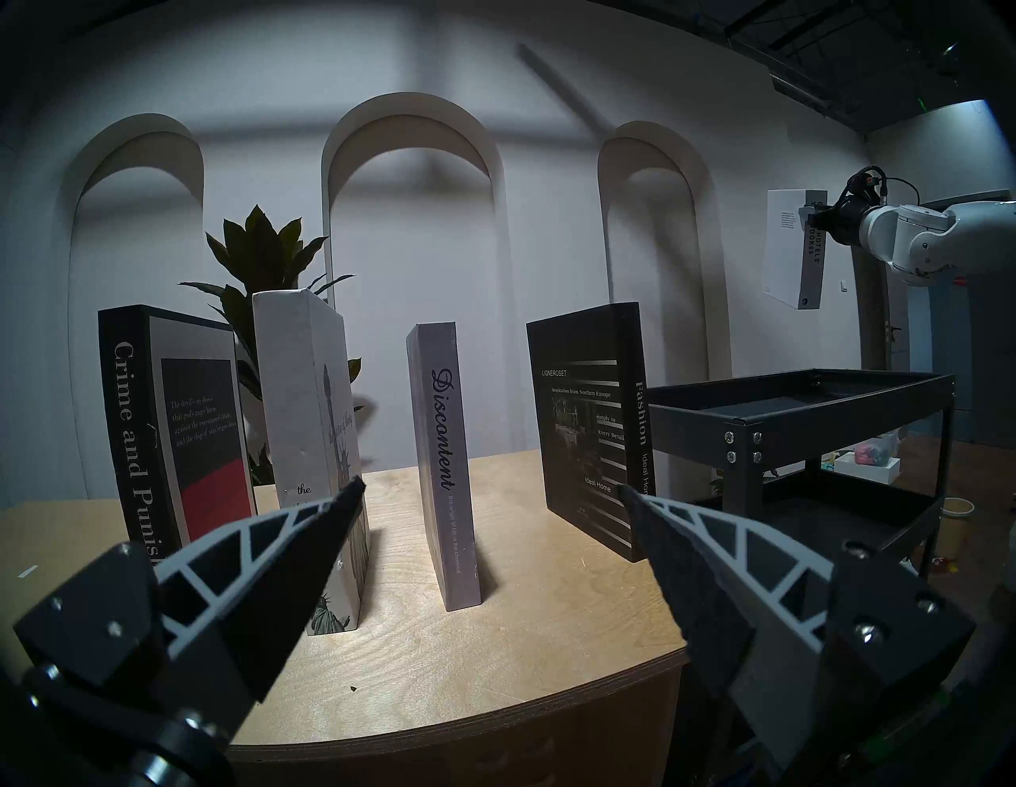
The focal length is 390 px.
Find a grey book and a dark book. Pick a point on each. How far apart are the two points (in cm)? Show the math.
Grey book: pixel (431, 348), depth ≈ 29.5 cm
Dark book: pixel (587, 359), depth ≈ 38.4 cm
Difference in the image plane ≈ 14.0 cm
Depth difference = 38.4 - 29.5 = 8.9 cm
Distance = sqrt(difference in the image plane^2 + depth difference^2) = sqrt(14.0^2 + 8.9^2) = 16.6 cm
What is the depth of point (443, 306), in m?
1.84
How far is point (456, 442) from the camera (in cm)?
30.5
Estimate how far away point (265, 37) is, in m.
1.36
